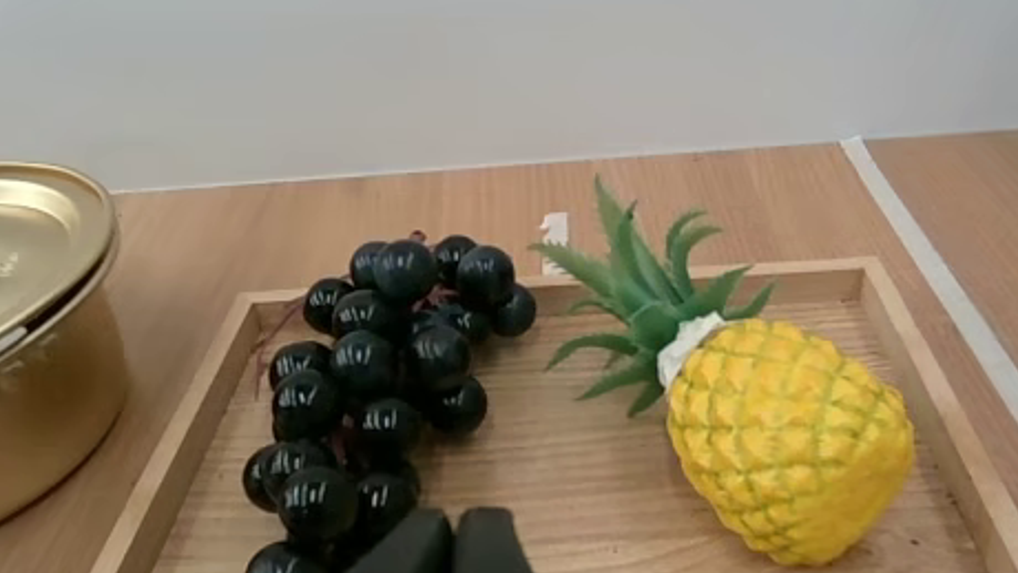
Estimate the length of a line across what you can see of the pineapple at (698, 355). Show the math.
Real span ≈ 12.1 cm
Edge pixels: (590, 256), (875, 518)
Apparent span = √((875 − 590)² + (518 − 256)²) = 387 px
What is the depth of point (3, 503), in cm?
28.7
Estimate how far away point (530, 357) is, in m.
0.331
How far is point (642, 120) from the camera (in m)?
0.470
